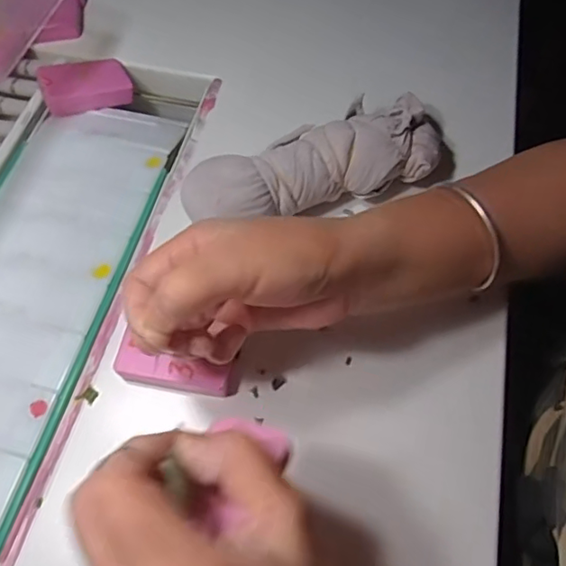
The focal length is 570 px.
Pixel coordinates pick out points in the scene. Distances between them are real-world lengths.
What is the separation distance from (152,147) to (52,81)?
0.104 meters

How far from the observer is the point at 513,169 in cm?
34.1

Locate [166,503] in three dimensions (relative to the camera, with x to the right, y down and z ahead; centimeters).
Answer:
(-4.0, 7.4, 20.9)

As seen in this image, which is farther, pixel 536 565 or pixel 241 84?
pixel 241 84

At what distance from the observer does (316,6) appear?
2.779 ft

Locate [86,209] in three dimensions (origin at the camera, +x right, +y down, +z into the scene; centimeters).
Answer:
(-14.5, -5.6, 41.7)

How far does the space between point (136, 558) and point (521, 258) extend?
0.261 m

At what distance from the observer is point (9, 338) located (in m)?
0.381

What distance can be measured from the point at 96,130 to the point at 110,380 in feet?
0.676

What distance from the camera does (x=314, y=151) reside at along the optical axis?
38.5 cm

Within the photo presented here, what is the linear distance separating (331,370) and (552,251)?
154 millimetres

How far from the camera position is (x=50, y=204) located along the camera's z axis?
1.375ft

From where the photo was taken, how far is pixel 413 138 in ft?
1.302

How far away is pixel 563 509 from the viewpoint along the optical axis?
28.6cm

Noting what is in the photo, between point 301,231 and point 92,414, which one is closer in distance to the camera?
point 301,231

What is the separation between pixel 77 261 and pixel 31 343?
0.201 feet

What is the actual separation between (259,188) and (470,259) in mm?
141

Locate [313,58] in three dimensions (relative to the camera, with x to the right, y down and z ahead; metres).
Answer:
(0.052, -0.391, 0.939)

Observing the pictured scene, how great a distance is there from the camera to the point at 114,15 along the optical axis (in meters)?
0.536

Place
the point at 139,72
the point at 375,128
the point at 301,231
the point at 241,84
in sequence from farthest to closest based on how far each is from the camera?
the point at 241,84 > the point at 139,72 > the point at 375,128 > the point at 301,231

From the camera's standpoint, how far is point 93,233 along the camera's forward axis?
0.410m

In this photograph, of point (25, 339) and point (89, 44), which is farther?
point (89, 44)

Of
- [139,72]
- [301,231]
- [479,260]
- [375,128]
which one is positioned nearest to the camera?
[301,231]
